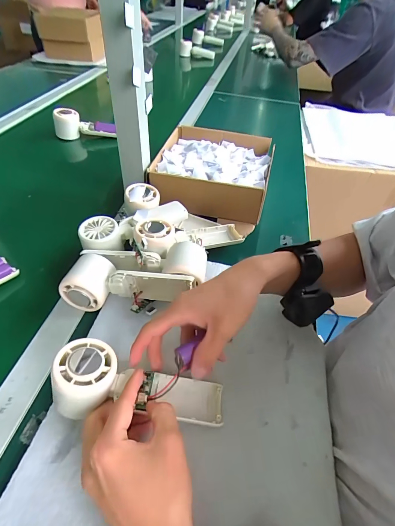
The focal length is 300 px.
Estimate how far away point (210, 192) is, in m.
0.54
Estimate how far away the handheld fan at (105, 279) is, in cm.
37.5
